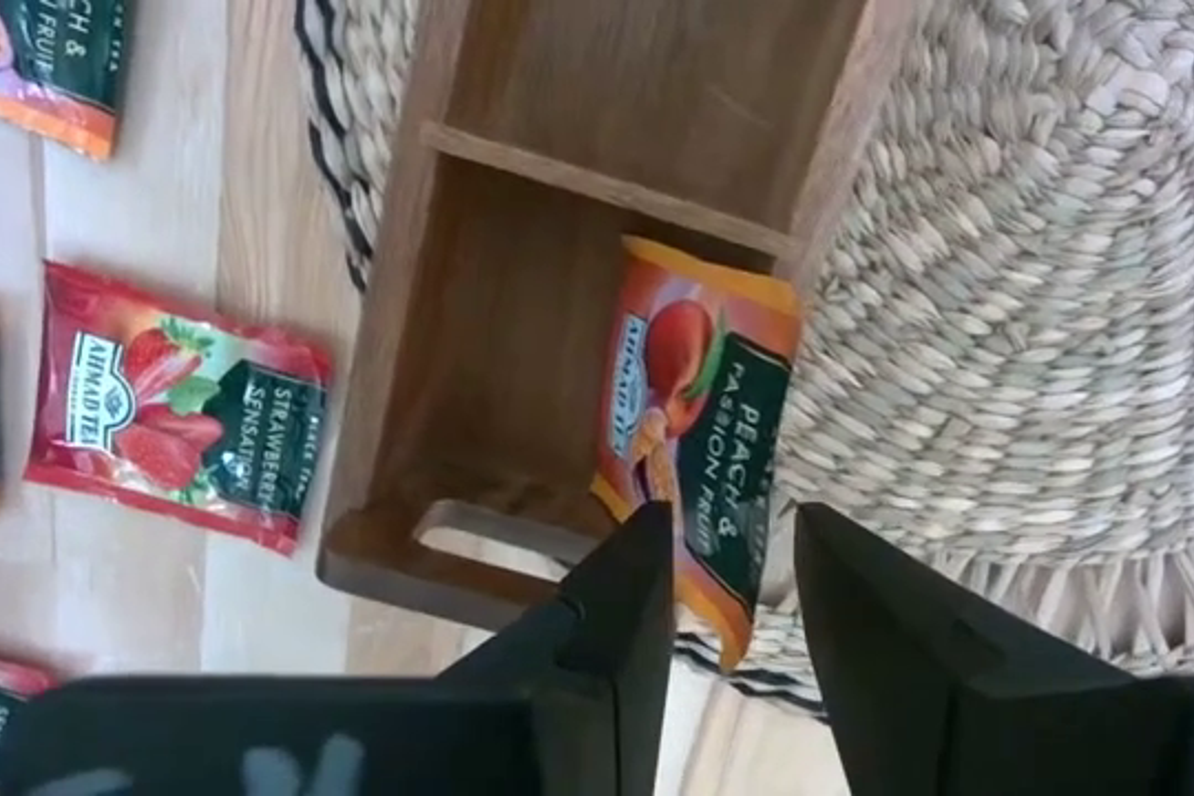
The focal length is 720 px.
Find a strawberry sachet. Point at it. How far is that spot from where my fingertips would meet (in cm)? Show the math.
Where the fingertips would meet: pixel (734, 524), depth ≈ 10.9 cm
Strawberry sachet: pixel (180, 416), depth ≈ 19.2 cm
Forward = object depth - fingertip depth = 19.2 - 10.9 = 8.3 cm
Right of the fingertips ≈ -14.1 cm
Down from the fingertips ≈ -1.5 cm
Straight-line distance = √(forward² + right² + down²) = √(8.3² + (-14.1)² + (-1.5)²) = 16.4 cm
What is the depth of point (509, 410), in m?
0.18
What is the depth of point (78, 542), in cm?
20.6
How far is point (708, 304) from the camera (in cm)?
12.5
